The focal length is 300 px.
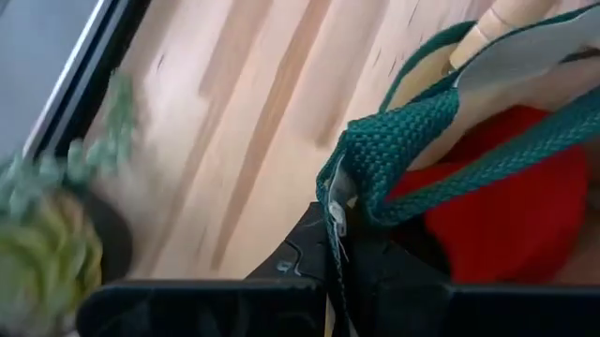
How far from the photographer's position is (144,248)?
0.224 metres

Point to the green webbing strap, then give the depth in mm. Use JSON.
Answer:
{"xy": [382, 148], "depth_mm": 85}

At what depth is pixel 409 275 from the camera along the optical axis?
60 millimetres

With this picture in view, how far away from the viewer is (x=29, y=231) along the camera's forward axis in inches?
5.88

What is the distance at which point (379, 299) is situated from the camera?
0.058 metres

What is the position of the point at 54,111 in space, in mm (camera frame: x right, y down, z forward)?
(-178, -43, 217)

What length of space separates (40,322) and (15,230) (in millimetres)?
50

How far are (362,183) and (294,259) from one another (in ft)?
0.111

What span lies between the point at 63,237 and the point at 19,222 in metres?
0.020

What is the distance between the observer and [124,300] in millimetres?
35

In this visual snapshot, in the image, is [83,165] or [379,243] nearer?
[379,243]

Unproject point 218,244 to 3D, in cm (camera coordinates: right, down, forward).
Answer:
(-6.1, 5.4, 22.1)

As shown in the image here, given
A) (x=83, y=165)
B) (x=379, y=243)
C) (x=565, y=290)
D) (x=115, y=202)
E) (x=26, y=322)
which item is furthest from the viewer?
(x=115, y=202)

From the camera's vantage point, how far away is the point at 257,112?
233mm

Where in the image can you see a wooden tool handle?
(507, 17)

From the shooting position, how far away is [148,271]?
22.1cm

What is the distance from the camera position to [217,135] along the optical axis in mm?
233

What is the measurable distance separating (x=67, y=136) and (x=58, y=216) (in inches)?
3.39

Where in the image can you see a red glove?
(496, 196)
